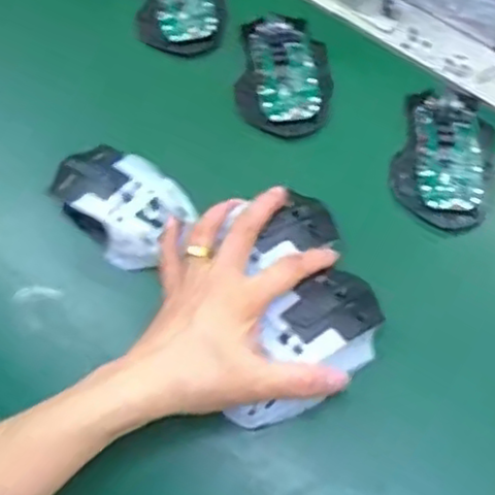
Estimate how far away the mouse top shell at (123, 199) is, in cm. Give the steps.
Edge pixels: (59, 165), (158, 263)
Actual size ≈ 9.7 cm
Size in the image = √((158 − 59)² + (263 − 165)²) = 139 px
Focal length ≈ 710 px
Distance = focal length × actual size / size in the image = 710 × 9.7 / 139 = 49.5 cm
